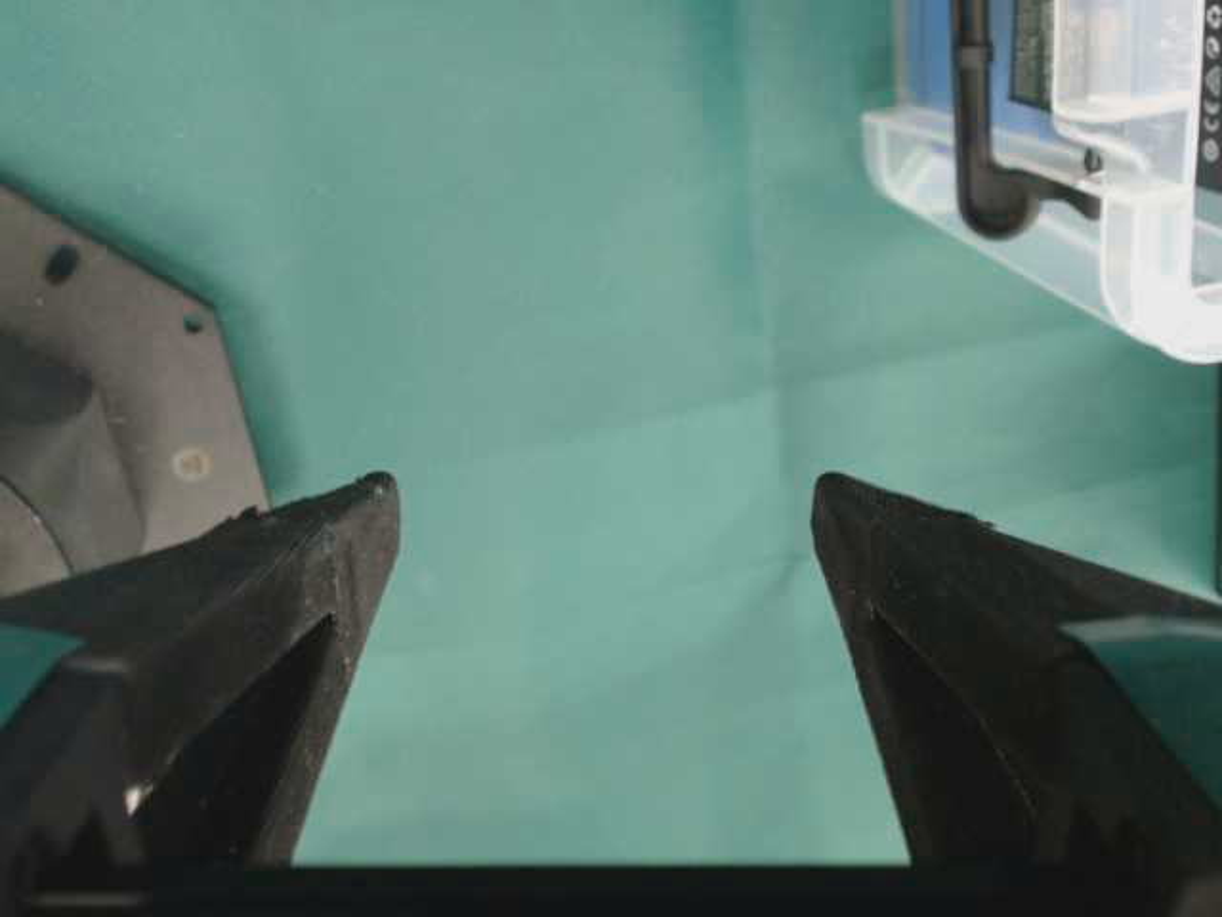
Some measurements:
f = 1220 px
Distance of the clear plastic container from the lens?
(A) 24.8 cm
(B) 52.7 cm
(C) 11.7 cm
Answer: (A) 24.8 cm
